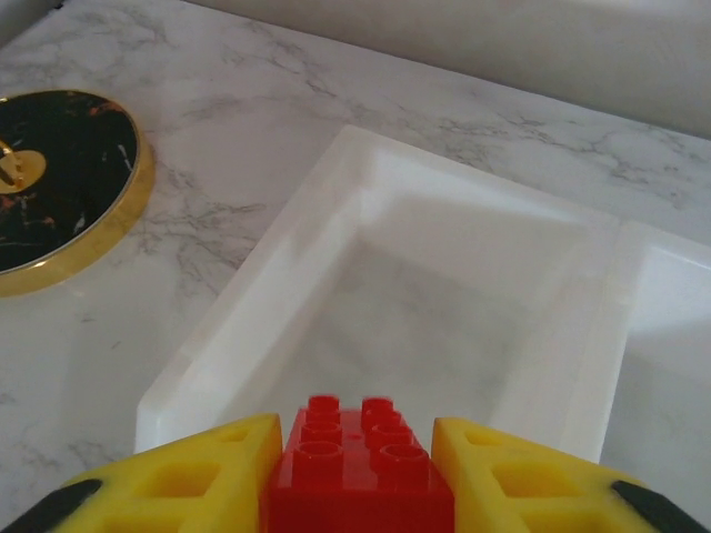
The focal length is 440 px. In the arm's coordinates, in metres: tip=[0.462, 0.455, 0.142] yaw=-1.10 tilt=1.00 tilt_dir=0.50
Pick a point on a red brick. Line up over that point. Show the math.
Red brick: pixel (361, 472)
Where the gripper would land: (358, 438)
Offset right in the image ≈ 0.001 m
Offset up in the image ≈ -0.009 m
Image right, in the arm's axes = (cos(yaw), sin(yaw)) = (cos(-1.10), sin(-1.10)) = (0.454, -0.891)
Image up, in the arm's axes = (-sin(yaw), cos(yaw)) = (0.891, 0.454)
Move = offset right × image right + offset up × image up = 0.001 × (0.454, -0.891) + (-0.009) × (0.891, 0.454) = (-0.008, -0.005) m
Target = tip + move = (0.462, 0.455) + (-0.008, -0.005) = (0.454, 0.450) m
Distance to move = √((-0.008)² + (-0.005)²) = 0.009 m
Lined up to begin with (within 0.02 m)? 0.009 < 0.02, so yes
